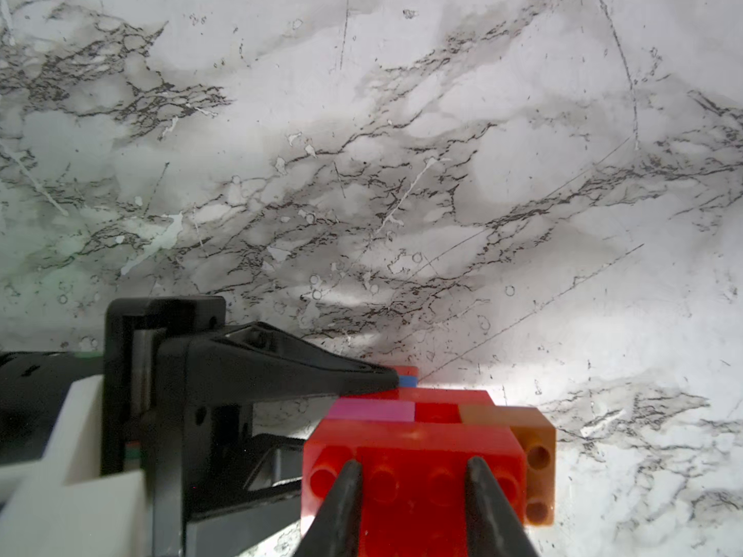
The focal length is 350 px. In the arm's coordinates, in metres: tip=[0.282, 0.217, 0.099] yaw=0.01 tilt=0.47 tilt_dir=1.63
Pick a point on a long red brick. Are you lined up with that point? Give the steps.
Long red brick: pixel (415, 521)
Where the gripper would land: (417, 483)
Error right in the image: about -0.001 m
Error up in the image: about -0.008 m
Image right, in the arm's axes = (cos(yaw), sin(yaw)) = (cos(0.01), sin(0.01)) = (1.000, 0.010)
Image up, in the arm's axes = (-sin(yaw), cos(yaw)) = (-0.010, 1.000)
Move = error right * image right + error up * image up = -0.001 * (1.000, 0.010) + (-0.008) * (-0.010, 1.000) = (-0.001, -0.008) m
New position = tip + move = (0.282, 0.217) + (-0.001, -0.008) = (0.281, 0.209) m
Distance to move = sqrt((-0.001)^2 + (-0.008)^2) = 0.008 m
Lined up (within 0.02 m)? 0.008 < 0.02, so yes
